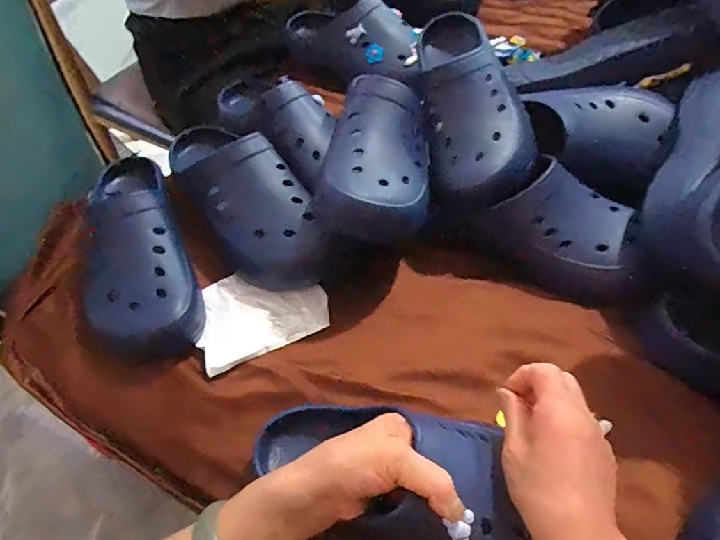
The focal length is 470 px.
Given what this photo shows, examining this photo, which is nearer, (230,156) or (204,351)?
(204,351)

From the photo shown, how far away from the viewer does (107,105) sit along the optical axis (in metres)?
1.165

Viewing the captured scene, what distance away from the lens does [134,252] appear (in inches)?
18.75

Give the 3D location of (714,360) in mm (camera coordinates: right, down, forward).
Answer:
(304, 78, 421)

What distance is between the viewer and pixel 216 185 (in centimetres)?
53.0

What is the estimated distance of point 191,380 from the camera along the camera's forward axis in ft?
1.481

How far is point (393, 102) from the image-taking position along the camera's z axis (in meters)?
0.512

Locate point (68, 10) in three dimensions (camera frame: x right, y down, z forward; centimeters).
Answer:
(-100.8, -89.5, 162.0)

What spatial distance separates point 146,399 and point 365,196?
28.6cm

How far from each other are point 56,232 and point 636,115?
2.333ft

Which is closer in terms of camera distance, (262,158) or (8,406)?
(262,158)

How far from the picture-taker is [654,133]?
53.7 cm

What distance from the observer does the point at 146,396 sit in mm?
445

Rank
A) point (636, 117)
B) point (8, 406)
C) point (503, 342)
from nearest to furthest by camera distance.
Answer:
point (503, 342) < point (636, 117) < point (8, 406)

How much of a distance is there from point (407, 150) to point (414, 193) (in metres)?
0.053

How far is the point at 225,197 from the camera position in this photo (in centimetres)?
52.2

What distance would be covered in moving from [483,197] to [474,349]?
15.4 centimetres

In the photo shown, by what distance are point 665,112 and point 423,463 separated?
0.472m

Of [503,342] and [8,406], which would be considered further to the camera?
[8,406]

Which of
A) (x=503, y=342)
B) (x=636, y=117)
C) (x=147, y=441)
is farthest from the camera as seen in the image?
(x=636, y=117)

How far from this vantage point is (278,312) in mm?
501

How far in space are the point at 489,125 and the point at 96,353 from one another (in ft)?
1.507

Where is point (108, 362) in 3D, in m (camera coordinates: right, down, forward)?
(-0.246, 0.091, 0.450)
